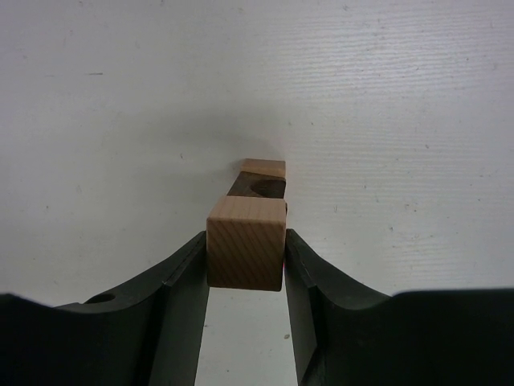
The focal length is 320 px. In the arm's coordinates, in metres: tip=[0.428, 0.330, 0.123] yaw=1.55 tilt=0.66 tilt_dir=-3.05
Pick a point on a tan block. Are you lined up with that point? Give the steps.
Tan block: at (245, 225)
Where the gripper would land, going straight down: (247, 236)
Offset right in the picture: about 0.003 m
Offset up in the picture: about 0.014 m
Picture right, in the arm's axes = (cos(yaw), sin(yaw)) = (cos(1.55), sin(1.55)) = (0.021, 1.000)
Picture up, in the arm's axes = (-sin(yaw), cos(yaw)) = (-1.000, 0.021)
Move = offset right * picture right + offset up * picture up = 0.003 * (0.021, 1.000) + 0.014 * (-1.000, 0.021) = (-0.014, 0.003) m
Goal = tip + move = (0.428, 0.330) + (-0.014, 0.003) = (0.414, 0.333) m
Length of the move = sqrt((-0.014)^2 + 0.003^2) = 0.014 m
Lined up (within 0.02 m)? 0.014 < 0.02, so yes
